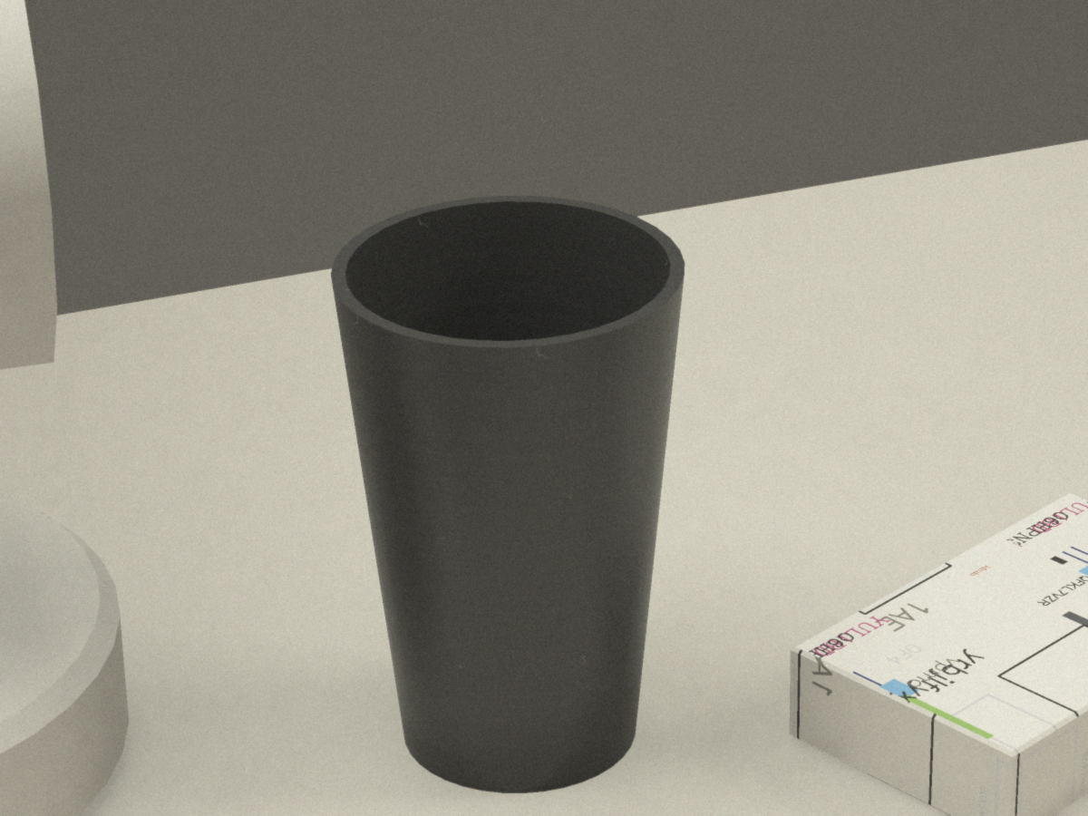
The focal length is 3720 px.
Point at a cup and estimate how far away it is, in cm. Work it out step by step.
Position in the image: (513, 472)
Edges: (496, 196), (588, 779)
Span in pixels = √((588 − 496)² + (779 − 196)²) = 590 px
Actual span ≈ 12.6 cm
Depth = focal length × actual span ÷ span in pixels = 3720 × 12.6 ÷ 590 = 79.4 cm
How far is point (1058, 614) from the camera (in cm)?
81.2
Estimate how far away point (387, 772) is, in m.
0.803
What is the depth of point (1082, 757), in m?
0.783
